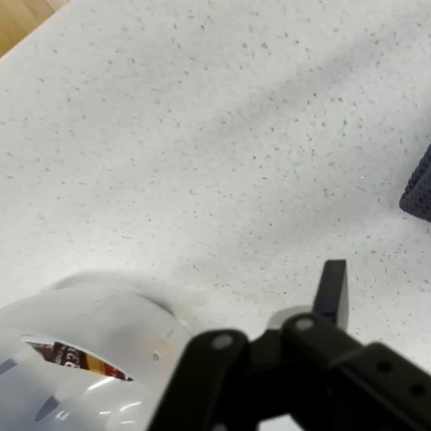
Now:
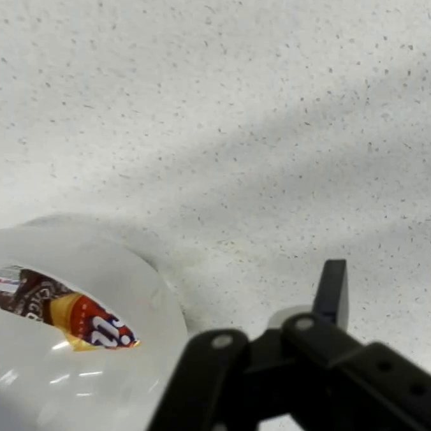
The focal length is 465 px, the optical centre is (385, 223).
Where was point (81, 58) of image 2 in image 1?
[66, 145]
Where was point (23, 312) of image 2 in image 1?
[62, 362]
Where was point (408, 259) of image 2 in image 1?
[387, 288]
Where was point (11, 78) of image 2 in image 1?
[18, 168]
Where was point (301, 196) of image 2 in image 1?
[275, 241]
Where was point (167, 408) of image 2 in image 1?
on the gripper
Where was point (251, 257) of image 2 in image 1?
[246, 296]
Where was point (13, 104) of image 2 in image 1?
[26, 188]
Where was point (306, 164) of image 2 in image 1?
[273, 213]
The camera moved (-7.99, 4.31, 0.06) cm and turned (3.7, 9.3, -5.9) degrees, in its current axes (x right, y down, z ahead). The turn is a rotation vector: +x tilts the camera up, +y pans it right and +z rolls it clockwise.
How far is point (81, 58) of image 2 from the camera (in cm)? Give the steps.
In image 1: (66, 145)
Lens distortion: small
With the camera's turn undone = (66, 145) rotated by (-3.7, -9.3, 5.9) degrees = (-45, 126)
Shift in x = -45 - 81 = -126 px
Pixels from centre = -45 - 385 = -430 px
Depth = (focal length · move right - pixels from centre · move ahead) / shift = (465 · (-7.99) - (-430) · 0.06) / (-126) = (-3715.35 - (-25.8)) / (-126) = -3689.55 / (-126) = 29.3 cm
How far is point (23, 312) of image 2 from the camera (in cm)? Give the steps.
In image 1: (62, 362)
Lens distortion: small
With the camera's turn undone = (62, 362) rotated by (-3.7, -9.3, 5.9) degrees = (-92, 374)
Shift in x = -92 - 23 = -115 px
Pixels from centre = -92 - 385 = -477 px
Depth = (focal length · move right - pixels from centre · move ahead) / shift = (465 · (-7.99) - (-477) · 0.06) / (-115) = (-3715.35 - (-28.62)) / (-115) = -3686.73 / (-115) = 32.1 cm
